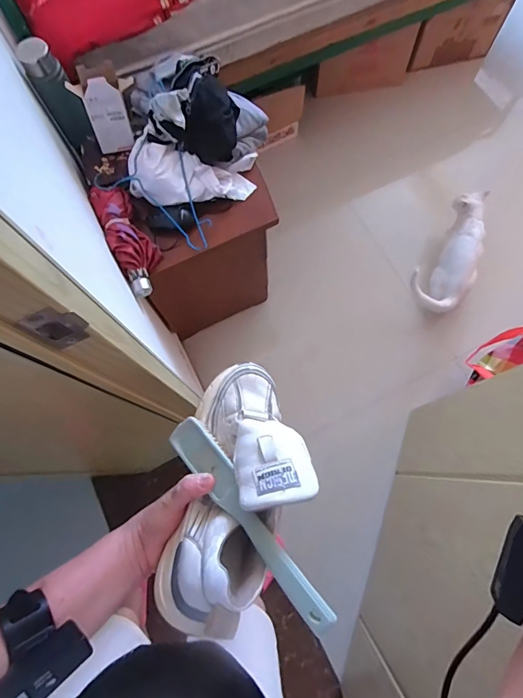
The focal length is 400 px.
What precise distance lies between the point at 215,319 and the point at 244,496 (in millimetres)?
996

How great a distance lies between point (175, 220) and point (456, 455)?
0.780m

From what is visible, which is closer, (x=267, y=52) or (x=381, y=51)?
(x=267, y=52)

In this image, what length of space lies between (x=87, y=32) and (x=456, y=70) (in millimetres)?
1329

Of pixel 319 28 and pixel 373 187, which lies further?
pixel 373 187

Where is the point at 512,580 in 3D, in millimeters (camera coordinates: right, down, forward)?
(188, 173, 299)

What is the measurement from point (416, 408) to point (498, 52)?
1.481 metres

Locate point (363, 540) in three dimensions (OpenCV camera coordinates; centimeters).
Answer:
(29.5, 55.3, 115.8)

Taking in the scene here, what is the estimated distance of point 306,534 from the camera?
124.4 cm

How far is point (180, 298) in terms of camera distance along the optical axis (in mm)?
1187

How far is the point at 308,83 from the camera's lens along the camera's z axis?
4.704 ft

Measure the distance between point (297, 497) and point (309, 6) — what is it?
3.911 ft

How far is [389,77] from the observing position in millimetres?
1480

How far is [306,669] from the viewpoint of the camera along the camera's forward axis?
1.041 metres

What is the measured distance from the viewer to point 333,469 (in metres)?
1.286

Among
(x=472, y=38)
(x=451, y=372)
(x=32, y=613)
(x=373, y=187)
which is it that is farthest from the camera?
(x=373, y=187)

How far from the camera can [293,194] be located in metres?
1.775

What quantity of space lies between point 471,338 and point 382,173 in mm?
958

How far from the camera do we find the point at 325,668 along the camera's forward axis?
1.043 meters

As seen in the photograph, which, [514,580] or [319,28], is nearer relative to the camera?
[514,580]

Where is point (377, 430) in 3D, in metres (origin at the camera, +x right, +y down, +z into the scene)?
(0.368, 0.257, 1.263)

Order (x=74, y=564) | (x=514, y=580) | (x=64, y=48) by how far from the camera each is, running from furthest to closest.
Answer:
(x=64, y=48)
(x=74, y=564)
(x=514, y=580)

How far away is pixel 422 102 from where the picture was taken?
1633 millimetres
